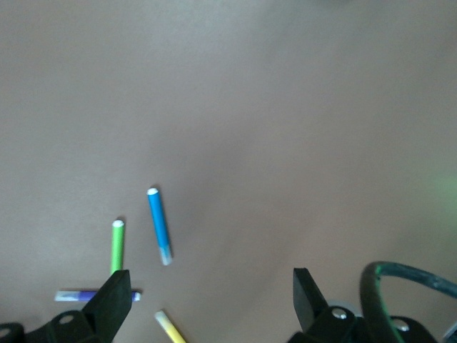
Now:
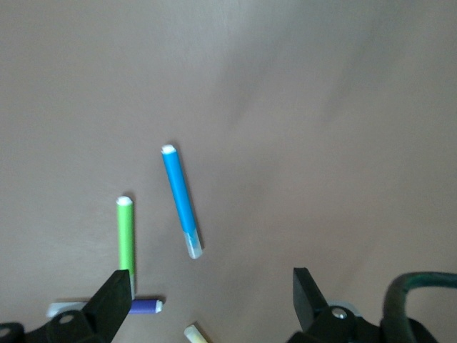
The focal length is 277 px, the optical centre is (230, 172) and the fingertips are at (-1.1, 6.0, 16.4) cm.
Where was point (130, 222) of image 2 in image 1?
[121, 238]
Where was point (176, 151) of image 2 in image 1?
[158, 192]
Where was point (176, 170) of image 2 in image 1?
[157, 205]
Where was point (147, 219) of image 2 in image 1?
[134, 236]
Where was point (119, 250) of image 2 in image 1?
[111, 257]
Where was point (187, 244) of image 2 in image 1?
[161, 255]
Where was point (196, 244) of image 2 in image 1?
[168, 255]
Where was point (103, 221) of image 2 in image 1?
[101, 236]
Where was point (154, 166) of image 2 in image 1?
[142, 200]
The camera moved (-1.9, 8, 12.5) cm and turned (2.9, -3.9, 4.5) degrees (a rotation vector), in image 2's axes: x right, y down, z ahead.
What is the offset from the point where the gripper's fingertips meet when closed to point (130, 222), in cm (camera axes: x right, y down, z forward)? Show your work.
Match in image 1: (121, 238)
Lens distortion: small
Corrected for the turn = (121, 238) rotated by (-2.9, 3.9, -4.5) degrees = (147, 259)
Parallax in y = 259 − 222 = 37 px
Pixels from centre = 259 − 172 = 87 px
Depth = (focal length × move down − pixels from centre × move ahead) / parallax = (277 × 8 − 87 × 12.5) / 37 = (2216 − 1087.5) / 37 = 1128.5 / 37 = 30.5 cm
Right of the camera = (x − centre x) × depth / focal length = (130 − 230) × 30.5 / 277 = -11.0 cm
Down from the camera = (y − centre y) × depth / focal length = (222 − 172) × 30.5 / 277 = 5.5 cm
Offset = (right, down, depth) − fingertips = (-11.0, 5.5, 30.5) − (-1.1, 6.0, 16.4) = (-9.9, -0.5, 14.1) cm
Is that point where the fingertips would close? no
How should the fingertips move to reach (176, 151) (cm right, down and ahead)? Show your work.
Match in image 1: (158, 192)
Lens distortion: small
Corrected for the turn = (158, 192) rotated by (-2.9, 3.9, -4.5) degrees = (180, 211)
Parallax in y = 211 − 151 = 60 px
Pixels from centre = 211 − 172 = 39 px
Depth = (focal length × move down − pixels from centre × move ahead) / parallax = (277 × 8 − 39 × 12.5) / 60 = (2216 − 487.5) / 60 = 1728.5 / 60 = 28.8 cm
Right of the camera = (x − centre x) × depth / focal length = (176 − 230) × 28.8 / 277 = -5.6 cm
Down from the camera = (y − centre y) × depth / focal length = (151 − 172) × 28.8 / 277 = -2.2 cm
Offset = (right, down, depth) − fingertips = (-5.6, -2.2, 28.8) − (-1.1, 6.0, 16.4) = (-4.5, -8.2, 12.4) cm
Is that point where the fingertips would close? no
